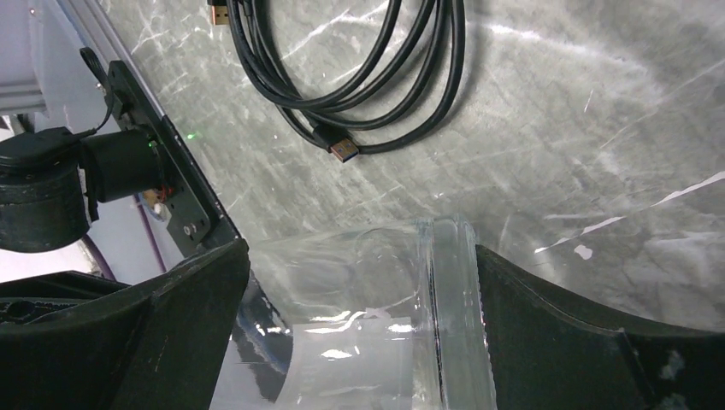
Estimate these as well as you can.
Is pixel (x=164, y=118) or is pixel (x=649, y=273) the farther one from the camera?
Pixel (x=164, y=118).
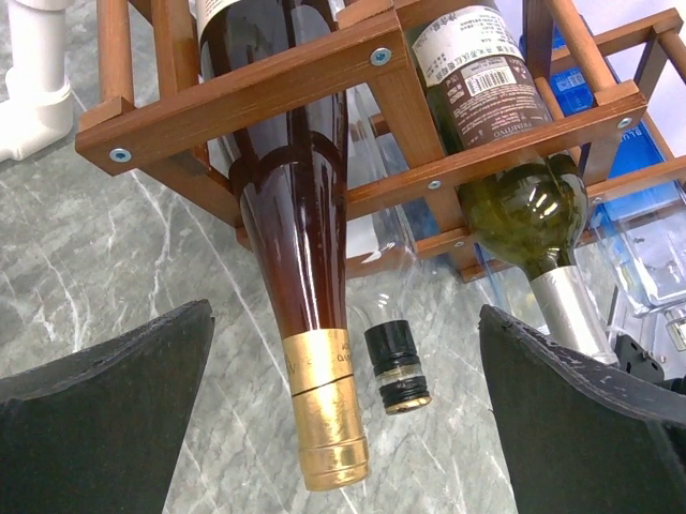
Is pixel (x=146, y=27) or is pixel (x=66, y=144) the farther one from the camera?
Pixel (x=146, y=27).
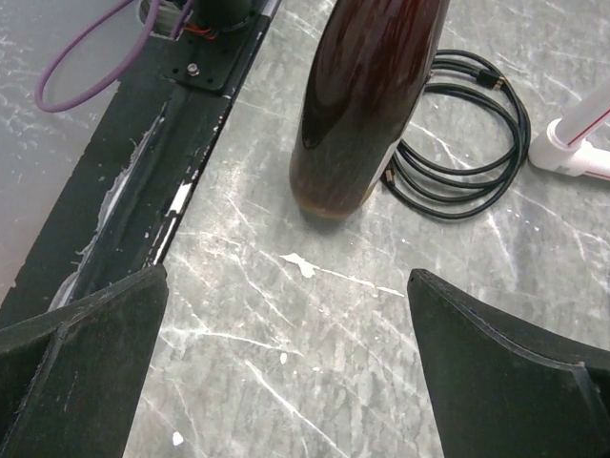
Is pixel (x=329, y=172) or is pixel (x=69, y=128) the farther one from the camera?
Pixel (x=69, y=128).
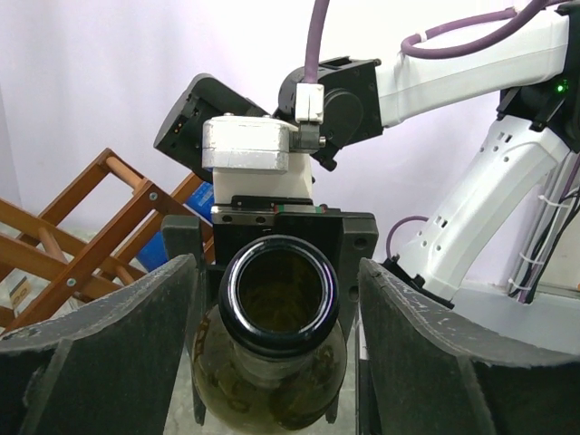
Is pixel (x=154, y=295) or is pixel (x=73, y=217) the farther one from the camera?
Pixel (x=73, y=217).
